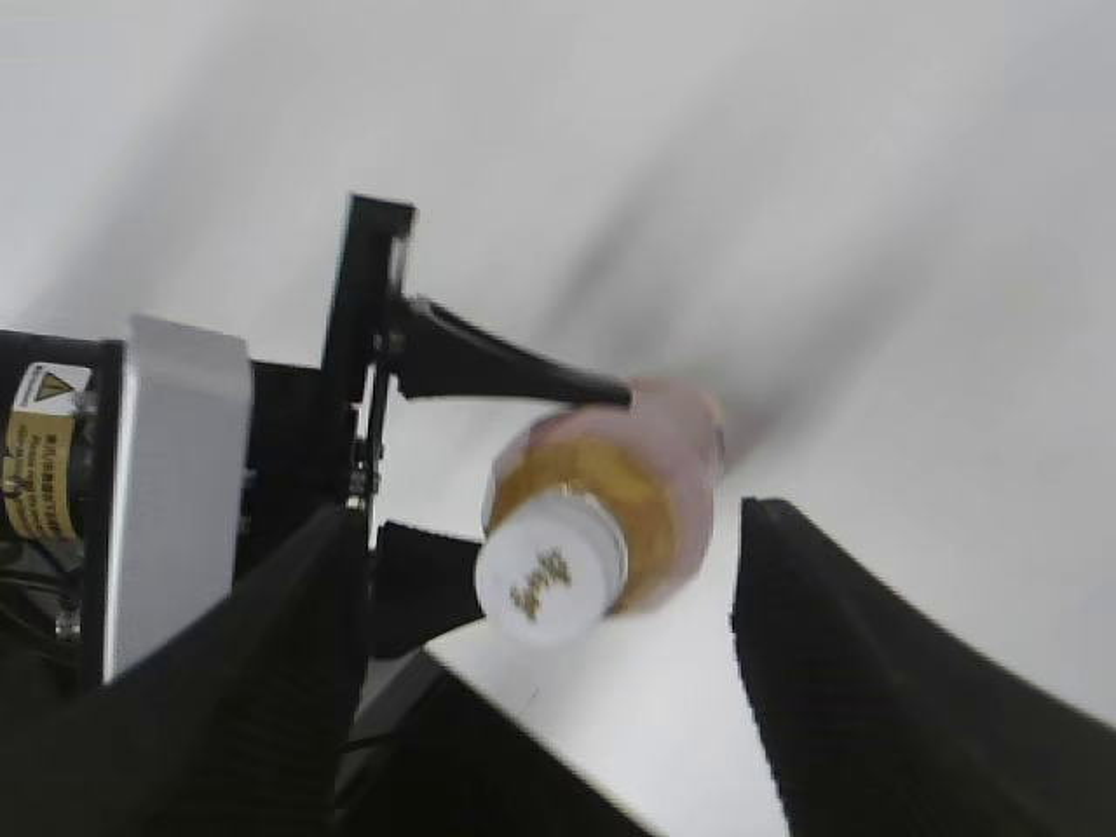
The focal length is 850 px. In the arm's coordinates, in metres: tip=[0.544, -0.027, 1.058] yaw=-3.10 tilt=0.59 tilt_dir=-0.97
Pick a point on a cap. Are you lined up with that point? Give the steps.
Cap: at (550, 565)
Going straight down, the gripper lands at: (689, 505)
Offset right in the image ≈ -0.021 m
Offset up in the image ≈ -0.009 m
Image right, in the arm's axes = (cos(yaw), sin(yaw)) = (cos(-3.10), sin(-3.10)) = (-0.999, -0.042)
Image up, in the arm's axes = (-sin(yaw), cos(yaw)) = (0.042, -0.999)
Move = offset right * image right + offset up * image up = -0.021 * (-0.999, -0.042) + (-0.009) * (0.042, -0.999) = (0.021, 0.010) m
Goal = tip + move = (0.544, -0.027) + (0.021, 0.010) = (0.565, -0.017) m
Length of the move = sqrt(0.021^2 + 0.010^2) = 0.023 m
Lined up (within 0.02 m)? 0.023 >= 0.02, so no
